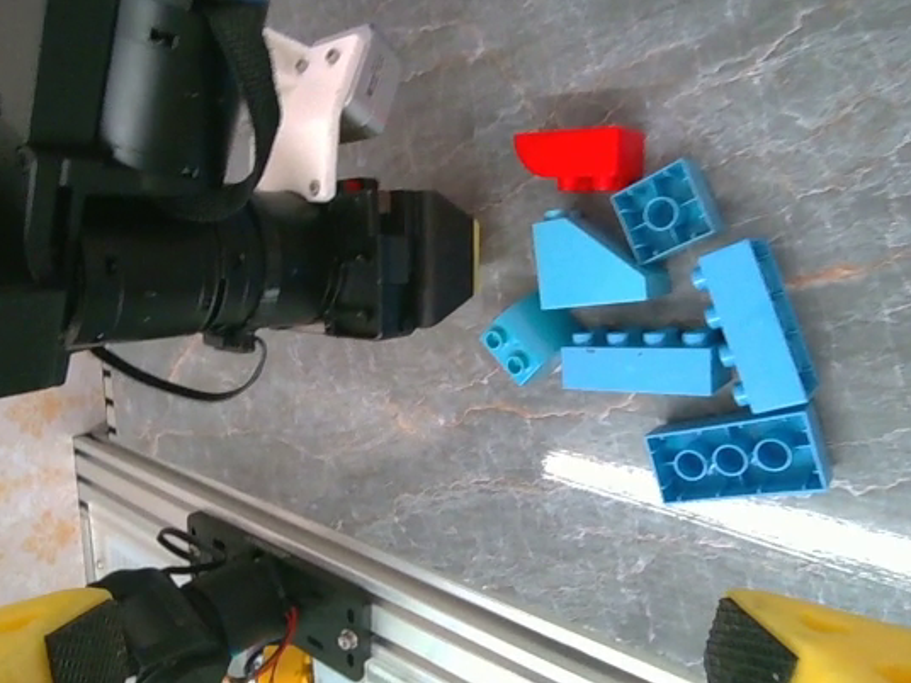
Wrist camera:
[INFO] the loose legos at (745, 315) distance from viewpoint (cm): 25
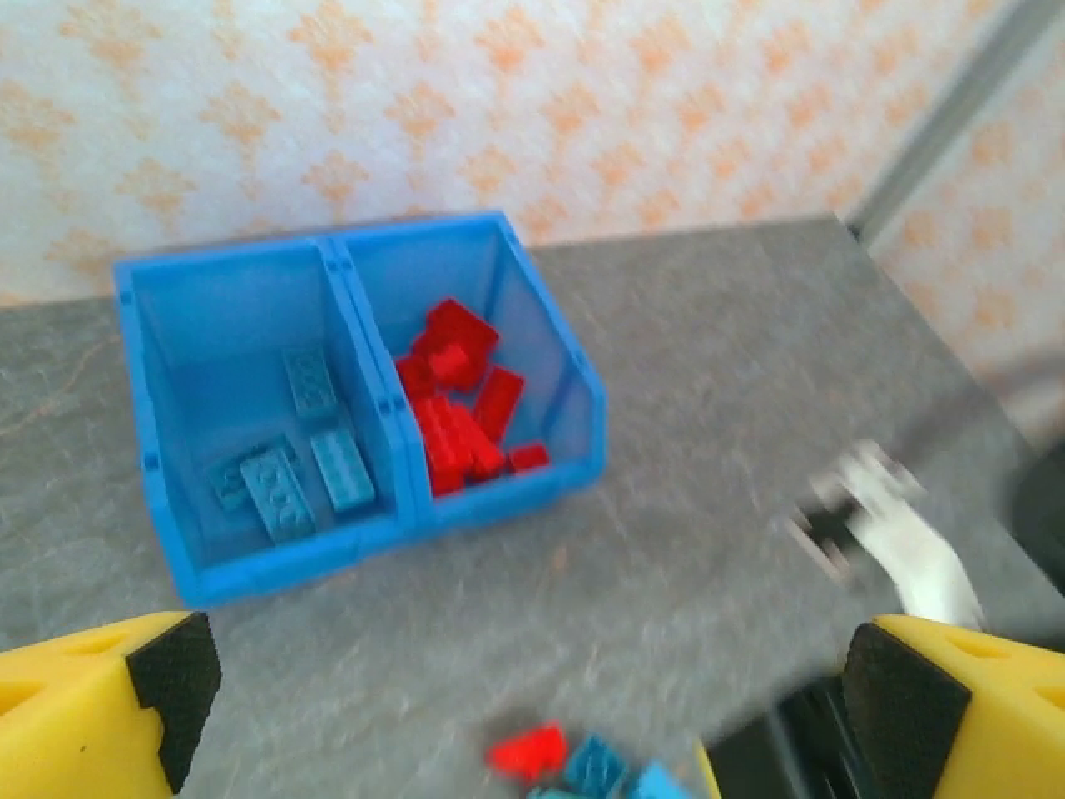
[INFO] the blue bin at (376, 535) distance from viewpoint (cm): 44
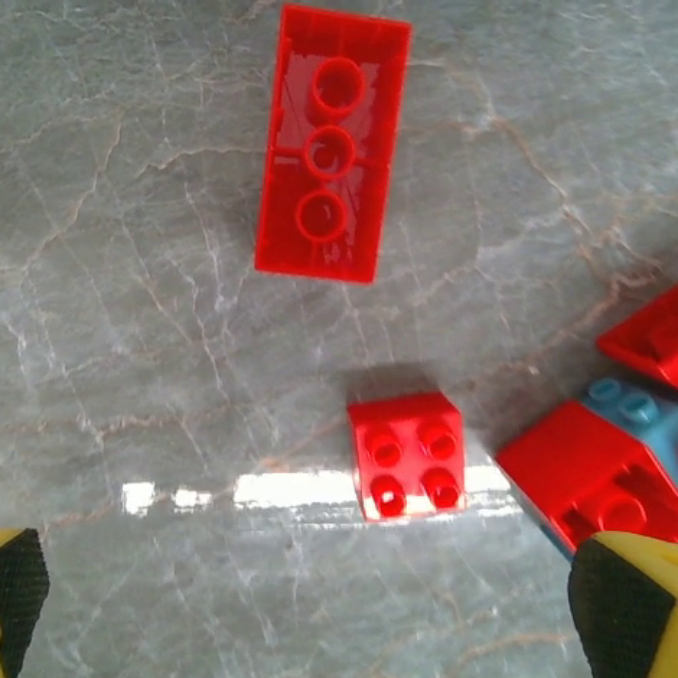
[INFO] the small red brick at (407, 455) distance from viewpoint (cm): 17
